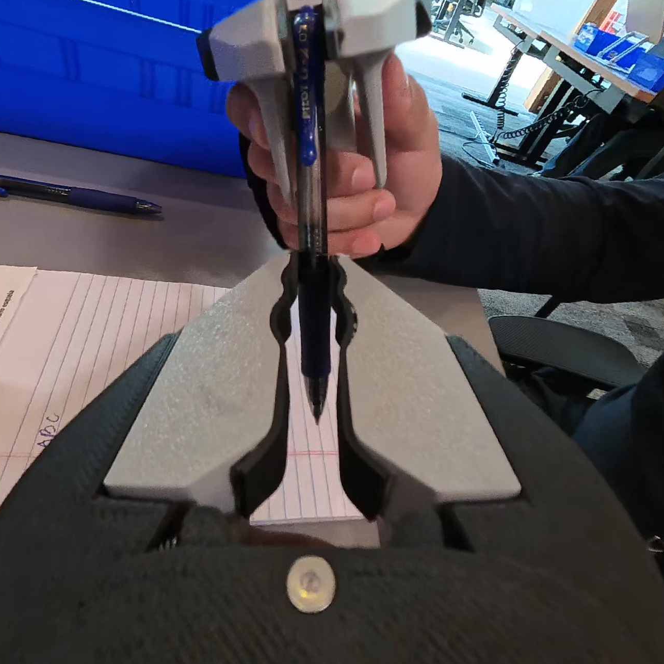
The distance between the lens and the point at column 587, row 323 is 70.8 in.
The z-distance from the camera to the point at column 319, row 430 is 8.0 in.
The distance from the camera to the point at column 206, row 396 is 3.2 in.
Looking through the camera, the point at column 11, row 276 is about 8.0 in away.
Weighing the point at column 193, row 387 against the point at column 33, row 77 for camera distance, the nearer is the point at column 193, row 387.
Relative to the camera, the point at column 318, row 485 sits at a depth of 7.3 in.
